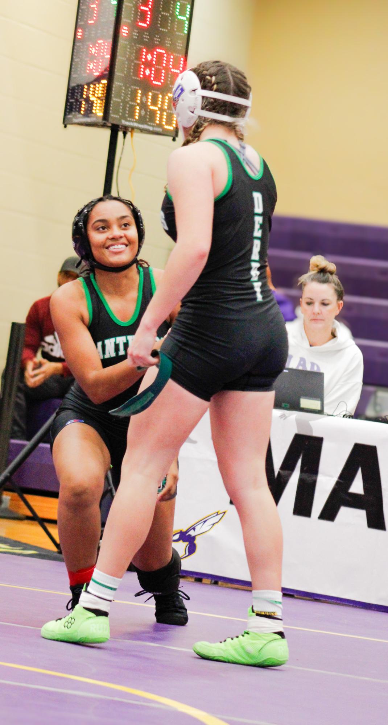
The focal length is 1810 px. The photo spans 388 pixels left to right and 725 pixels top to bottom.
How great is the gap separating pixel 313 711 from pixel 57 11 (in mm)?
10224

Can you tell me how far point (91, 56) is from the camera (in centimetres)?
1054

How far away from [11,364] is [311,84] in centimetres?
911

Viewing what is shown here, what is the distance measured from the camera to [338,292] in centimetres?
847

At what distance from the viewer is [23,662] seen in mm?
3691

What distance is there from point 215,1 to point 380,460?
377 inches

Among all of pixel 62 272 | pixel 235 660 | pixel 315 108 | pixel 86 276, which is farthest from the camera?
pixel 315 108

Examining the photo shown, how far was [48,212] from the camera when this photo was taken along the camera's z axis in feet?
44.0

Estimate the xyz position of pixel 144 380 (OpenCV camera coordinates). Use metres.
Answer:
(-0.12, 0.04, 4.37)

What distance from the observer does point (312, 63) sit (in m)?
18.5

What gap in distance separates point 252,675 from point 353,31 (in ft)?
47.7

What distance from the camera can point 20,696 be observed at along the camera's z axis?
10.2ft

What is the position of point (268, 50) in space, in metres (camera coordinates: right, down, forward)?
(0.75, -3.14, 18.23)

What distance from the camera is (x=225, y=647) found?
4359 millimetres

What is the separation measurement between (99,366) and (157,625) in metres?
0.83

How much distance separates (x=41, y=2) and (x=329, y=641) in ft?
27.5

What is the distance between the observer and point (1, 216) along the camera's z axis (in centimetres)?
1261

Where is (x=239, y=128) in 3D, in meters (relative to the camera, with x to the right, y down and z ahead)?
(0.11, -0.58, 4.51)

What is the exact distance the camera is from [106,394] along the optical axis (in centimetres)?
486

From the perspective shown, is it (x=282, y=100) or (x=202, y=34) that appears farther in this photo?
(x=282, y=100)

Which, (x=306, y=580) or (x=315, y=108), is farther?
(x=315, y=108)

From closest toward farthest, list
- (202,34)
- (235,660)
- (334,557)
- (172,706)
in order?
(172,706) → (235,660) → (334,557) → (202,34)

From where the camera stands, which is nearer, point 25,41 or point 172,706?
point 172,706
